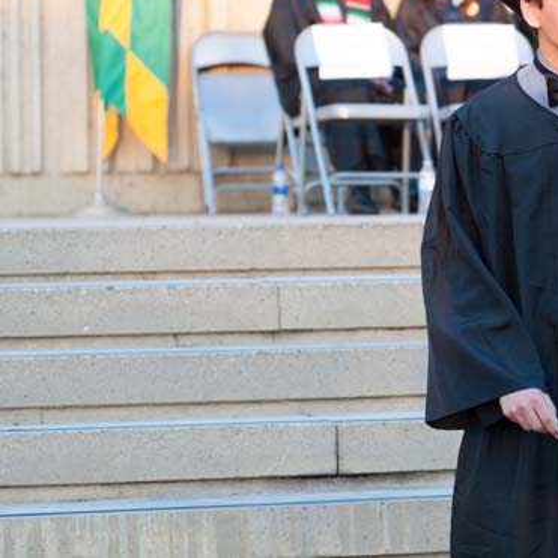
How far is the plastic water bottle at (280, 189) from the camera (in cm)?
1228.2
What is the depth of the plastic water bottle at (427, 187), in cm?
1094.3
